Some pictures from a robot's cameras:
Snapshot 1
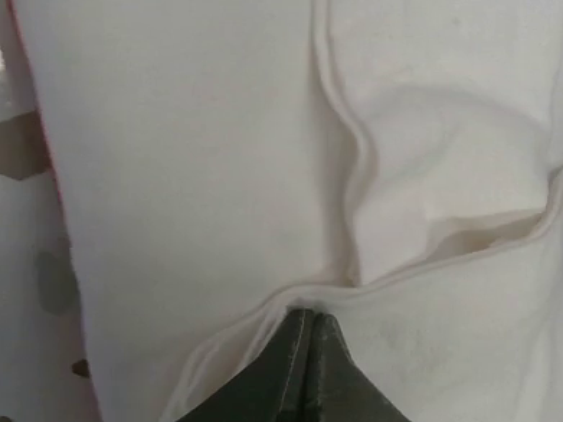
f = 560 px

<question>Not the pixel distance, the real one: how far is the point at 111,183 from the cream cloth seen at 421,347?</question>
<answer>10.0 cm</answer>
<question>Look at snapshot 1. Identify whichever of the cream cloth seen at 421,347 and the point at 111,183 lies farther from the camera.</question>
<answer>The cream cloth seen at 421,347</answer>
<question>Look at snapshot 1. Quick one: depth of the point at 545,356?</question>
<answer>20.5 cm</answer>
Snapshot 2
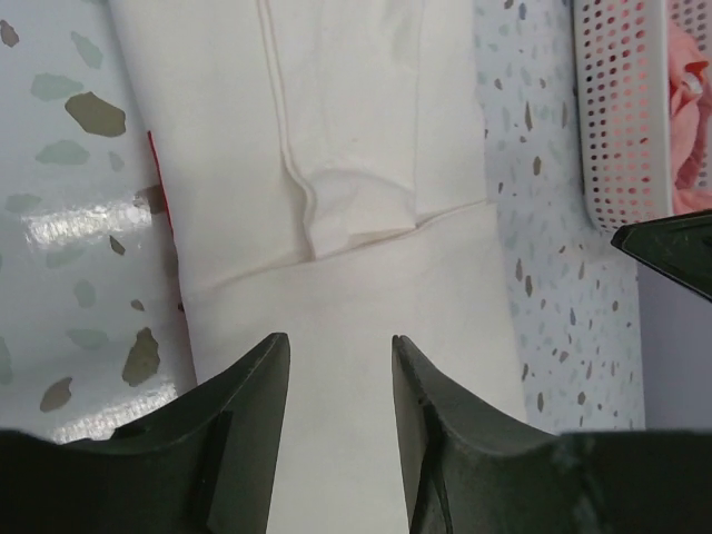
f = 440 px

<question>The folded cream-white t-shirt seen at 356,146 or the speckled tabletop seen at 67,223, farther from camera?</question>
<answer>The folded cream-white t-shirt</answer>
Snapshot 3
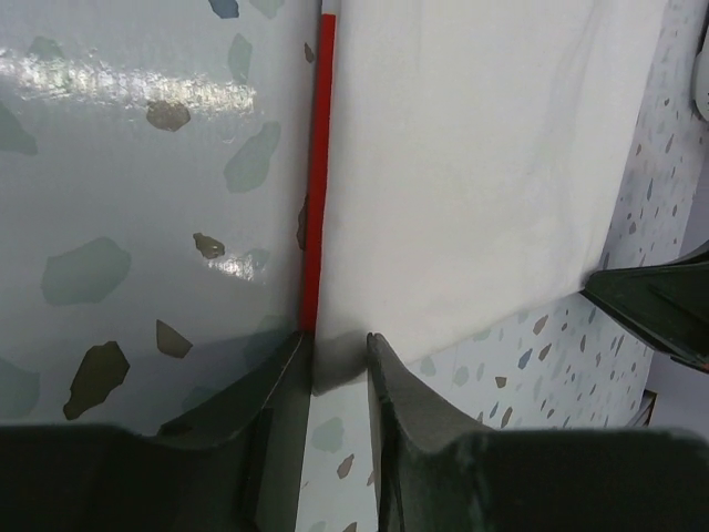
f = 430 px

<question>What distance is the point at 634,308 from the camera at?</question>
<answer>28.7 cm</answer>
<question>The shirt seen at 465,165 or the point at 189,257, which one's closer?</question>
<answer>The point at 189,257</answer>
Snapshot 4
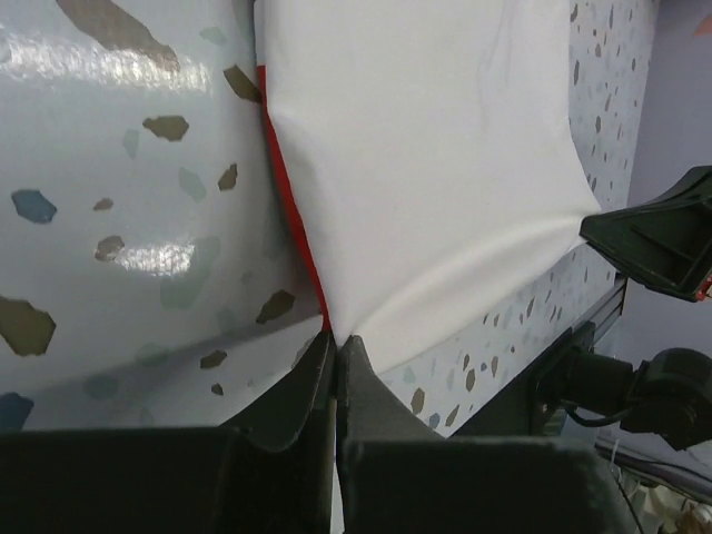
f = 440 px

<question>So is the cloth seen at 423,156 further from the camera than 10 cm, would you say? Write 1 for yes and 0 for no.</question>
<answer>1</answer>
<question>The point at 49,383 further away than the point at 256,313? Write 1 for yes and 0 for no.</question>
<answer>0</answer>
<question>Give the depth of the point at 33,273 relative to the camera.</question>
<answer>11.1 cm</answer>
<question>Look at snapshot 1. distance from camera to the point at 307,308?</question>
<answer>14.7 cm</answer>
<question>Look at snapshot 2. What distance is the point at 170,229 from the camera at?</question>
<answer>19.3 cm</answer>
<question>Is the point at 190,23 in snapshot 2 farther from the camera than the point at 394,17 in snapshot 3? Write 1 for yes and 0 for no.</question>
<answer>1</answer>
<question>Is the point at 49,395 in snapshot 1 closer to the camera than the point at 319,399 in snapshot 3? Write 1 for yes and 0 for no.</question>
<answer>1</answer>
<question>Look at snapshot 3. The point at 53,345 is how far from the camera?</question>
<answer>10.0 cm</answer>
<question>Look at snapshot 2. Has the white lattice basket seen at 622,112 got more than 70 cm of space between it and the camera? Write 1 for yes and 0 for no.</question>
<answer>0</answer>
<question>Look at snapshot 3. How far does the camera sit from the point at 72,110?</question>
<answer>9.2 cm</answer>
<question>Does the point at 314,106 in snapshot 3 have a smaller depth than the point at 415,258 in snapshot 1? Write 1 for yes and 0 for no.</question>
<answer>1</answer>
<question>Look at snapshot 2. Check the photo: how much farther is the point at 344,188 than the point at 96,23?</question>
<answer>8.5 cm</answer>
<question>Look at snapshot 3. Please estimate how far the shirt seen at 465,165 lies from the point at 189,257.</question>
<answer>11.7 cm</answer>
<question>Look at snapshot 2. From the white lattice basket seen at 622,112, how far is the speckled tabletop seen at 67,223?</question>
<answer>45.5 cm</answer>
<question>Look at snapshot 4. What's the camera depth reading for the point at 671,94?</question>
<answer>60.1 cm</answer>
